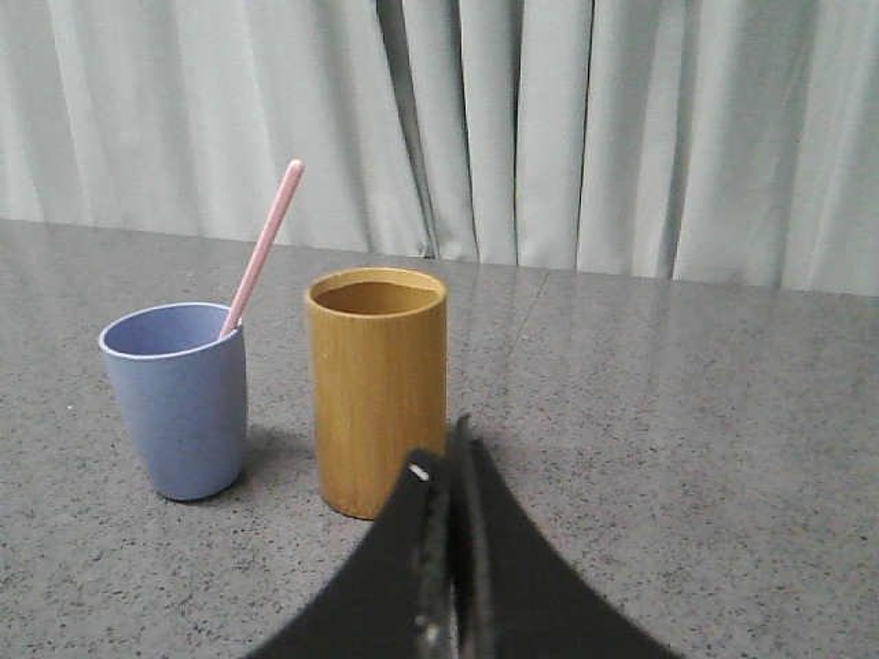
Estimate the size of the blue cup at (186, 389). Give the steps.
Physical size ≈ 12.0 cm
Opposite edges: (162, 307), (217, 492)
Size in the image = √((217 - 162)² + (492 - 307)²) = 193 px
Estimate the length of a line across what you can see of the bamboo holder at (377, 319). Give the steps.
Physical size ≈ 7.3 cm
Opposite edges: (313, 393), (445, 393)
Size in the image = 445 - 313 = 132 px
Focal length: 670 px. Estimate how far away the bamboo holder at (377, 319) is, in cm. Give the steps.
Distance from the camera = focal length · physical size / size in the image = 670 · 7.3 / 132 = 37.1 cm
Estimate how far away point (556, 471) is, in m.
0.44
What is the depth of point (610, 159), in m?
0.75
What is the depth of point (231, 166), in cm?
90.4
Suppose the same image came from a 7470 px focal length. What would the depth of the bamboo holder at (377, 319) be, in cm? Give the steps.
Distance from the camera = focal length · physical size / size in the image = 7470 · 7.3 / 132 = 413.1 cm
